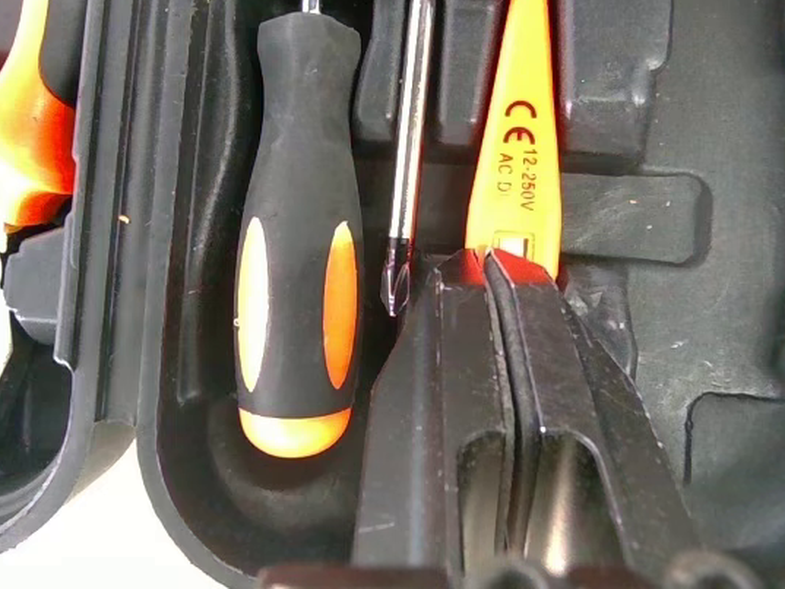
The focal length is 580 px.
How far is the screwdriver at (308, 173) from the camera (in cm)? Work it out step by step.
Physical size: about 1.8 cm
Edges: (253, 170), (355, 176)
Apparent size = sqrt((355 - 253)^2 + (176 - 170)^2) = 102 px
Depth = focal length * physical size / apparent size = 580 * 1.8 / 102 = 10.2 cm
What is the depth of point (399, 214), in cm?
10.5
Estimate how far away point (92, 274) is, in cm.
9.6
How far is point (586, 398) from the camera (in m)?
0.062
